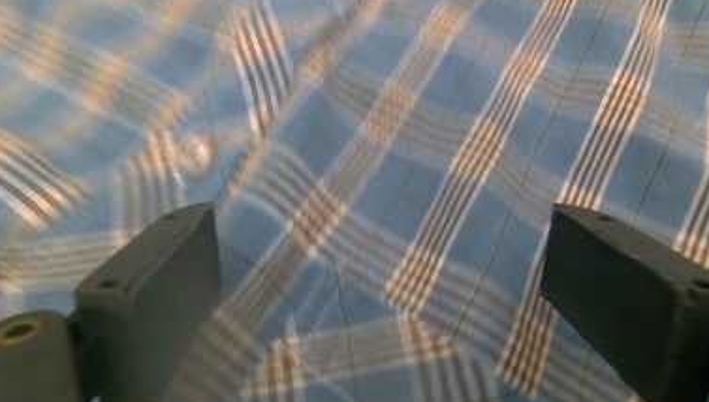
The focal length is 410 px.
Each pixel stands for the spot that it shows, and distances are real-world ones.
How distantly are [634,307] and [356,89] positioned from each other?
0.355 feet

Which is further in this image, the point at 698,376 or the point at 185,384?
the point at 185,384

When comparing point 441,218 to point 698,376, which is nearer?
point 698,376

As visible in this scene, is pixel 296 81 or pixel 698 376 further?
pixel 296 81

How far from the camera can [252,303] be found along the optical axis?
0.370 ft

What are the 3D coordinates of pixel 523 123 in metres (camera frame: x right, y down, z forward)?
(0.058, -0.027, 0.142)

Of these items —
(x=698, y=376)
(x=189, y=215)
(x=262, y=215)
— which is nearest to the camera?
(x=698, y=376)

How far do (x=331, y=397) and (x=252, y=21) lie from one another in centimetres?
13.8

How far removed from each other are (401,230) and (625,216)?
0.225 feet

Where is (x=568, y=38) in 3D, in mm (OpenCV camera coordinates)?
(84, -64, 161)

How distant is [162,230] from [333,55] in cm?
10.1

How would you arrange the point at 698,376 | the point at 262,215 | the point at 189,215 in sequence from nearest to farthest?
the point at 698,376 → the point at 189,215 → the point at 262,215

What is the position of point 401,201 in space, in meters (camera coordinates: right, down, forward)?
(0.015, 0.000, 0.128)

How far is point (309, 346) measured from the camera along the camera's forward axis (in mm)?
108

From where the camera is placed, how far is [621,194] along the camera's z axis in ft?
0.425

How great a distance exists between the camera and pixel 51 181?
0.130 metres

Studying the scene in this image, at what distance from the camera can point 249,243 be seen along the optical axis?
0.121 m

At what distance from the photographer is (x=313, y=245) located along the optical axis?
0.397 feet

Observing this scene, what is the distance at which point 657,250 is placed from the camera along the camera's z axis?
72 mm

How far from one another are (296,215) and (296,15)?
0.284 feet

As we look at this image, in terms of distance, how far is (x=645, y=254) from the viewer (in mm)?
71

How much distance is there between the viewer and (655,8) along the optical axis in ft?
0.554

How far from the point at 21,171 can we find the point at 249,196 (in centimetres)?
7.8
